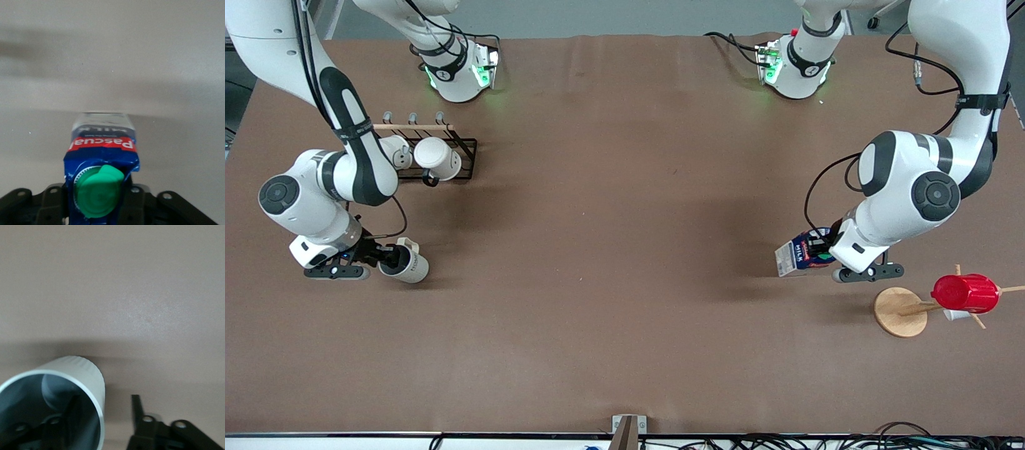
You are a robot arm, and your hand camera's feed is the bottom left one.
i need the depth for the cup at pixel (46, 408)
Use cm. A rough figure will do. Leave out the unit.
20
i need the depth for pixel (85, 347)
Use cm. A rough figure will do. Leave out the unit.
21
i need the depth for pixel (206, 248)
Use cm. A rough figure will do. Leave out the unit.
20
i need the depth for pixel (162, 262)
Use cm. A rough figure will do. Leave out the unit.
21
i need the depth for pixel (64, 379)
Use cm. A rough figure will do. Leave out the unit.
21
